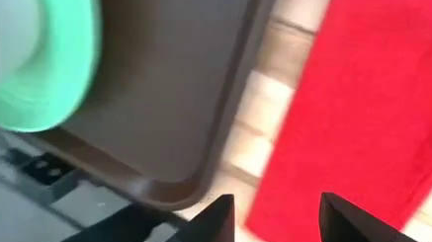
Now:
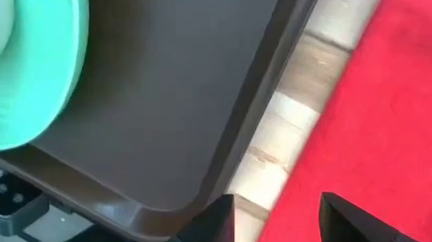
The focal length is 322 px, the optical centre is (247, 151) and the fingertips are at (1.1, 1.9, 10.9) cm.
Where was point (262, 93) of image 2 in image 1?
[240, 80]
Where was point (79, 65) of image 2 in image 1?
[93, 59]
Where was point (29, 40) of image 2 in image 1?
[55, 39]
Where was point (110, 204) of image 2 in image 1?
[128, 178]
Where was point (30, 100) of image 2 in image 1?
[57, 89]
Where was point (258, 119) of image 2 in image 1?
[237, 103]
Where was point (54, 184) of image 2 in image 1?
[83, 159]
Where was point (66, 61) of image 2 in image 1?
[83, 57]
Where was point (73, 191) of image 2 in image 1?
[98, 166]
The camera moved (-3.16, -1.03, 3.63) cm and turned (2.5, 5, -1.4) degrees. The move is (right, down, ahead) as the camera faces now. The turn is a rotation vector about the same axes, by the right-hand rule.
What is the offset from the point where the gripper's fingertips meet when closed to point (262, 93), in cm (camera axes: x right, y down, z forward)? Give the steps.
Same point in image 1: (240, 80)
Lens distortion: small
With the camera's turn undone = (240, 80) rotated by (-2.5, -5, 1.4) degrees = (214, 94)
Parallax in x = 214 - 262 = -48 px
Pixels from centre = 214 - 247 = -33 px
Depth = (focal length × move right - pixels from centre × move ahead) / parallax = (322 × (-3.16) - (-33) × 3.63) / (-48) = (-1017.52 - (-119.79)) / (-48) = -897.73 / (-48) = 18.7 cm
Right of the camera = (x - centre x) × depth / focal length = (262 - 247) × 18.7 / 322 = 0.9 cm
Down from the camera = (y - centre y) × depth / focal length = (93 - 151) × 18.7 / 322 = -3.4 cm
From the fingertips = (right, down, depth) - fingertips = (0.9, -3.4, 18.7) - (1.1, 1.9, 10.9) = (-0.2, -5.3, 7.8) cm
If I closed now, would that point be between the fingertips? no
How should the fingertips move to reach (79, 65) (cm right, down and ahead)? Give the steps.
Same point in image 1: (93, 59)
Lens distortion: small
With the camera's turn undone = (93, 59) rotated by (-2.5, -5, 1.4) degrees = (61, 66)
Parallax in x = 61 - 79 = -18 px
Pixels from centre = 61 - 247 = -186 px
Depth = (focal length × move right - pixels from centre × move ahead) / parallax = (322 × (-3.16) - (-186) × 3.63) / (-18) = (-1017.52 - (-675.18)) / (-18) = -342.34 / (-18) = 19.0 cm
Right of the camera = (x - centre x) × depth / focal length = (79 - 247) × 19.0 / 322 = -9.9 cm
Down from the camera = (y - centre y) × depth / focal length = (65 - 151) × 19.0 / 322 = -5.1 cm
From the fingertips = (right, down, depth) - fingertips = (-9.9, -5.1, 19.0) - (1.1, 1.9, 10.9) = (-11.0, -7.0, 8.1) cm
If I closed now, would that point be between the fingertips? no
